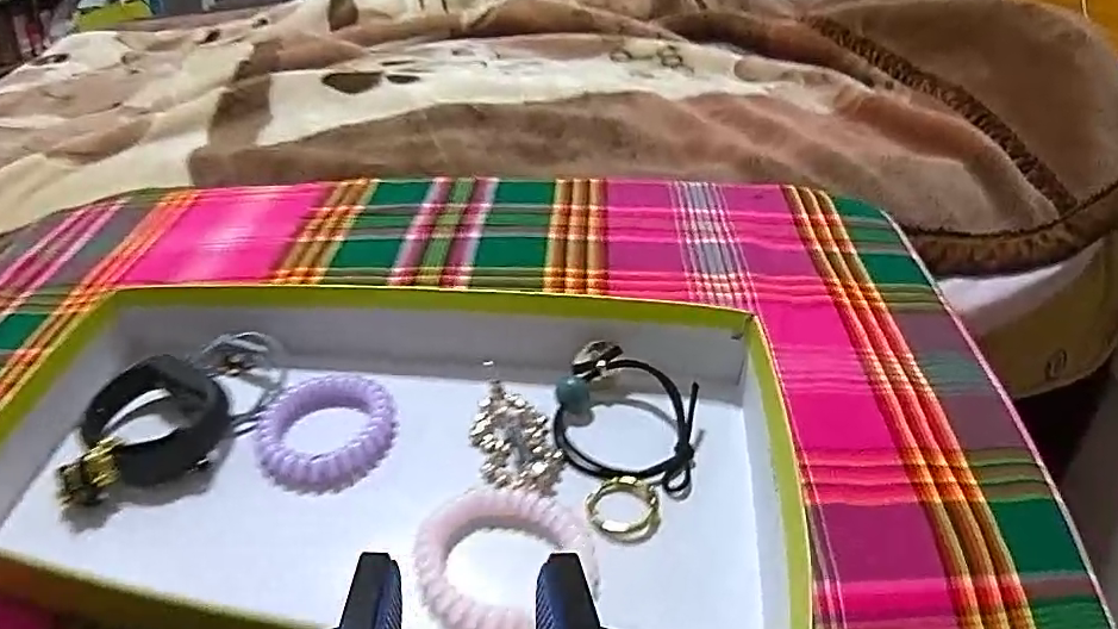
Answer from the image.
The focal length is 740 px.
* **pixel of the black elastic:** (624,417)
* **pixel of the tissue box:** no tissue box visible
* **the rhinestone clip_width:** 1.4 inches
